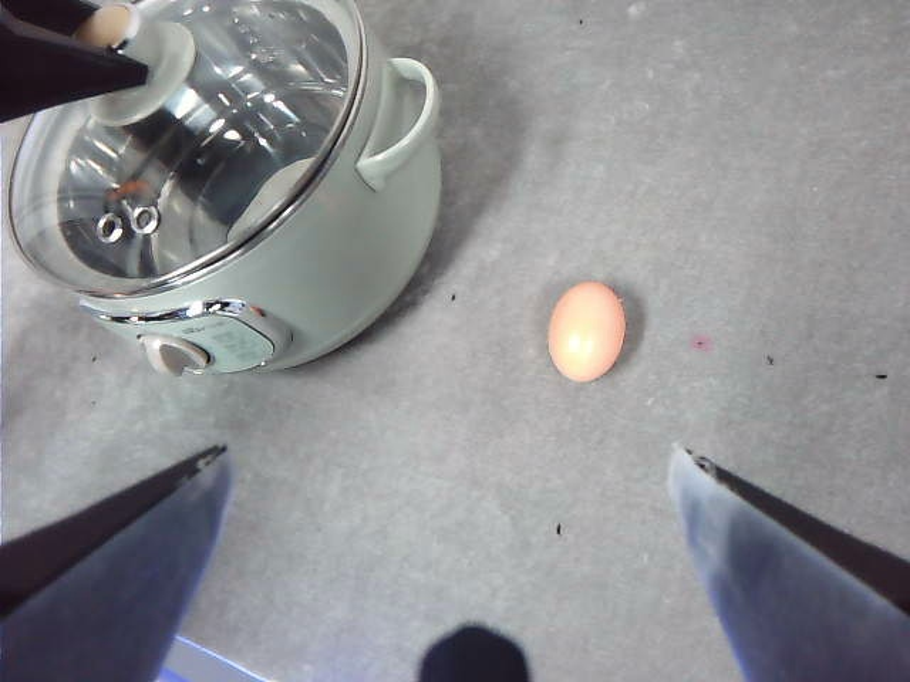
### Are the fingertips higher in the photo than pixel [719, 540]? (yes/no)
yes

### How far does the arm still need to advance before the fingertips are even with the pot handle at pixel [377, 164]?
roughly 23.1cm

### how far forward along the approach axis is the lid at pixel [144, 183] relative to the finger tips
roughly 33.9cm

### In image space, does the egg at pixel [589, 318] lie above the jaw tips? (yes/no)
yes

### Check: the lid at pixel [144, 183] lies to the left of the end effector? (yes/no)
yes

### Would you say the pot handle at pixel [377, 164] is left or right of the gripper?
left

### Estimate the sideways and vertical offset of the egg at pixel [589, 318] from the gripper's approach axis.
right 6.9cm, down 4.6cm

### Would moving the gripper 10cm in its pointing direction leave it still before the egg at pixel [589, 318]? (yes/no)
yes

